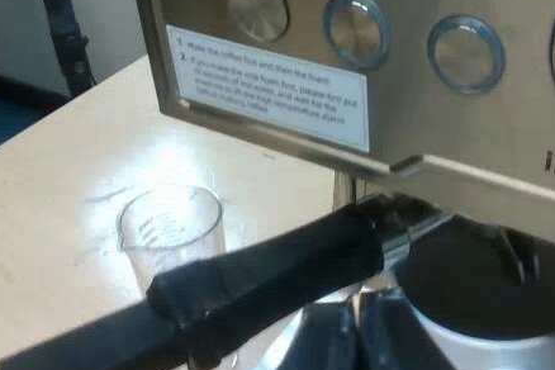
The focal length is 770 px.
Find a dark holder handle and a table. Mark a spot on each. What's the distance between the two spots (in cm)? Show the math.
Dark holder handle: pixel (224, 304), depth ~ 22.9 cm
Table: pixel (22, 216), depth ~ 57.6 cm
Difference across the image ~ 20.5 cm
Depth difference = 57.6 - 22.9 = 34.7 cm
Distance = sqrt(difference across the image**2 + depth difference**2) = sqrt(20.5**2 + 34.7**2) = 40.3 cm
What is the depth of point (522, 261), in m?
0.291
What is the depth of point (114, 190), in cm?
59.6
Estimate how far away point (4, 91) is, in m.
2.008
